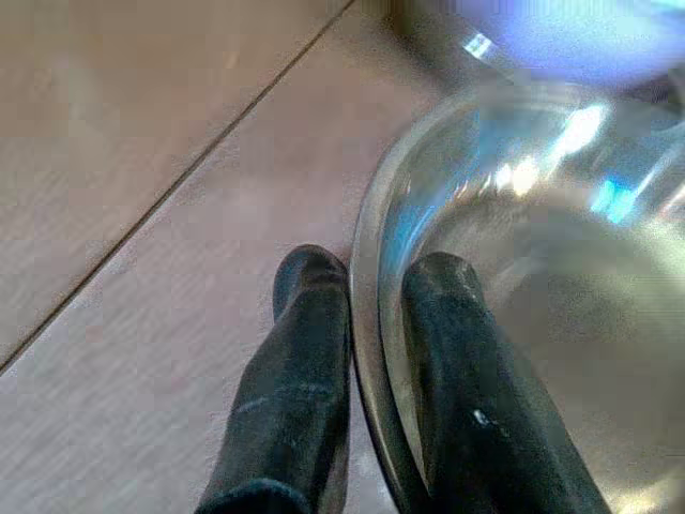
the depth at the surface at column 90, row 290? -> Roughly 4.1 inches from the viewpoint.
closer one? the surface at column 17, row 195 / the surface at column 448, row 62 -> Looks like the surface at column 17, row 195.
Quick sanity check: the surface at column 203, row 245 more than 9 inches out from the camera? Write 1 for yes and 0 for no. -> 0
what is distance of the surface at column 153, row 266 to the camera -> 4.5 inches from the camera.
